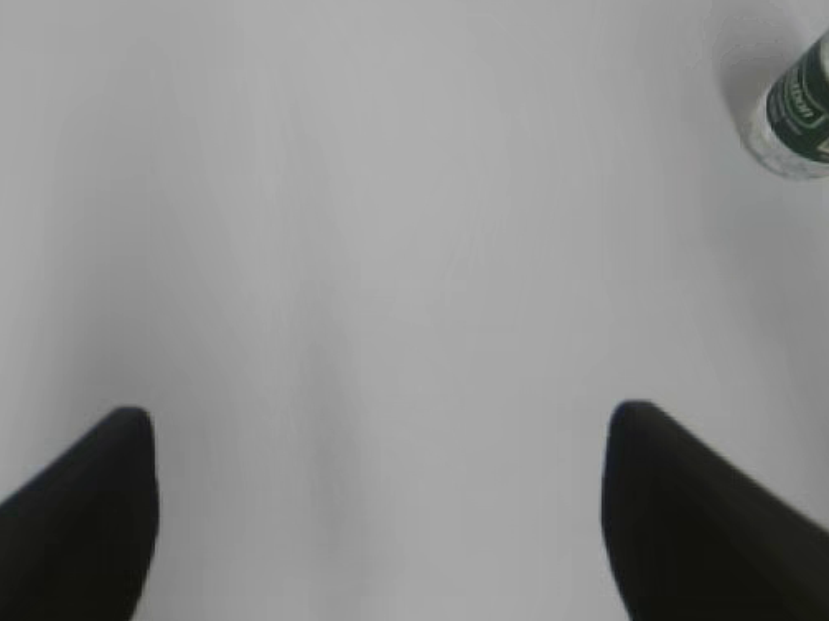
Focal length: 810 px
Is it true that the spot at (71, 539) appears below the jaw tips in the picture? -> Yes.
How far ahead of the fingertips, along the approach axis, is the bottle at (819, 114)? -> Estimated 326 mm.
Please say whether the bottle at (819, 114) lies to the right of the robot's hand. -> Yes
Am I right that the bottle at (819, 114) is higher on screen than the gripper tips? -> Yes.
